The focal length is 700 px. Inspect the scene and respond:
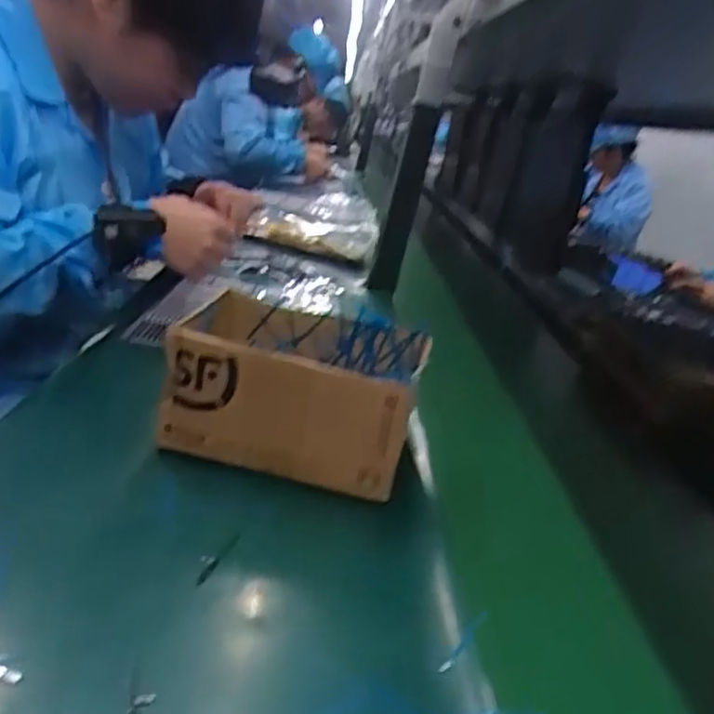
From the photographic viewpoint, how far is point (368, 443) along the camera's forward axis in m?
0.53

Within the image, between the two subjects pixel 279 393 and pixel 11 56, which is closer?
pixel 279 393

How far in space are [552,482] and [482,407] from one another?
0.516 feet

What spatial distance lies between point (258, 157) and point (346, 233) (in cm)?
137.6

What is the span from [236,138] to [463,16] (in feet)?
5.73

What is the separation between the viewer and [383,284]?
1154 millimetres

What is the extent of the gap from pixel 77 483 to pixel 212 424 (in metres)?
0.12

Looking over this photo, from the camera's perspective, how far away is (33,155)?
0.74m

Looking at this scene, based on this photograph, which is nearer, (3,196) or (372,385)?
(372,385)

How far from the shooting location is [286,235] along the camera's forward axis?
4.766ft

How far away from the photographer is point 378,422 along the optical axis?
0.52 m

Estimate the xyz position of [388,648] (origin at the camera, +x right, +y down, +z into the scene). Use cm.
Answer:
(2.0, 18.7, 44.6)

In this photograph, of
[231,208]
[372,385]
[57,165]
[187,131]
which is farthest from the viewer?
[187,131]

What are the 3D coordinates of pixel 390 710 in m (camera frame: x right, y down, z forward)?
(0.020, 0.208, 0.408)

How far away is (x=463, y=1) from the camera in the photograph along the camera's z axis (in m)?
1.00

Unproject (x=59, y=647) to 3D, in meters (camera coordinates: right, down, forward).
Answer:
(-0.187, 0.183, 0.438)

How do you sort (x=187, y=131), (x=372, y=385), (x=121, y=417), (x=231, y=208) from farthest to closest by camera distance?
1. (x=187, y=131)
2. (x=231, y=208)
3. (x=121, y=417)
4. (x=372, y=385)

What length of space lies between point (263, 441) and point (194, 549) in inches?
3.87

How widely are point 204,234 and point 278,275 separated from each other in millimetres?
351

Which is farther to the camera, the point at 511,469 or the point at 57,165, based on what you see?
the point at 511,469

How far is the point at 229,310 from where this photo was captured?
658mm

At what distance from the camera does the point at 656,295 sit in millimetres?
1834

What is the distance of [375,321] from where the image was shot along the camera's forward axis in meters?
0.65
